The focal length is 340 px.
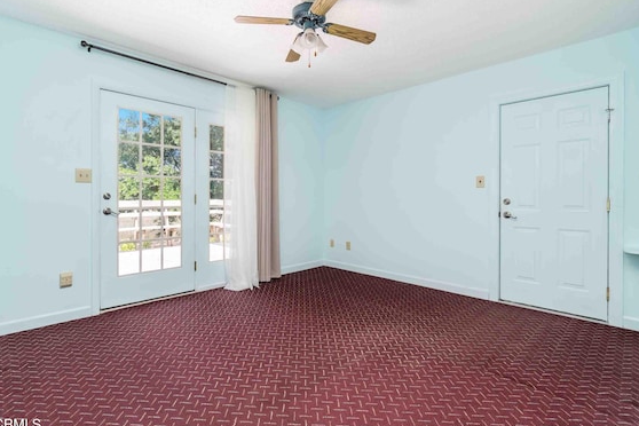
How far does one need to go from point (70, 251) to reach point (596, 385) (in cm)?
402

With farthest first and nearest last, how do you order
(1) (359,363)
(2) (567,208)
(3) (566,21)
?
(2) (567,208)
(3) (566,21)
(1) (359,363)

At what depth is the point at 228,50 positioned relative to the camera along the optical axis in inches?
127

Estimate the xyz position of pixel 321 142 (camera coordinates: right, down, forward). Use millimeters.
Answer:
(17, -1137, 5441)

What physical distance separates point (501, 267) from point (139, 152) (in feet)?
13.1

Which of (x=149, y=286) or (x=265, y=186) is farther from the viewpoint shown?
(x=265, y=186)

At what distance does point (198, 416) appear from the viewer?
5.79 feet

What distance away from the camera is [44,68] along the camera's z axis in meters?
2.75

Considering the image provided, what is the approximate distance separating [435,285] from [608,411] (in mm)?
2351

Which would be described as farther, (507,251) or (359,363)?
(507,251)

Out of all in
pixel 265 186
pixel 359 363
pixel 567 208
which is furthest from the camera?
pixel 265 186

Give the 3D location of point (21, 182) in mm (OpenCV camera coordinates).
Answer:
(-2450, -250, 2675)

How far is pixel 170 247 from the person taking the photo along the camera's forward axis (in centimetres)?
363

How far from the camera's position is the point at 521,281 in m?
3.65

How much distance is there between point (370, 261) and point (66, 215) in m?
3.63

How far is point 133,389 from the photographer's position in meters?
1.97

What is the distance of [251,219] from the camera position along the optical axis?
4208 millimetres

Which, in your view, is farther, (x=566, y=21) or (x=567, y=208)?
(x=567, y=208)

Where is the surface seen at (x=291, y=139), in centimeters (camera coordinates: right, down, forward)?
(-42, -109, 496)

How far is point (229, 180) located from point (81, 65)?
1.81 meters

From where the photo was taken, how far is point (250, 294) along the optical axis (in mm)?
3883

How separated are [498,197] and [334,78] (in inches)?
89.5

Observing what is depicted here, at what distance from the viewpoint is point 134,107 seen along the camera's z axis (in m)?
3.31
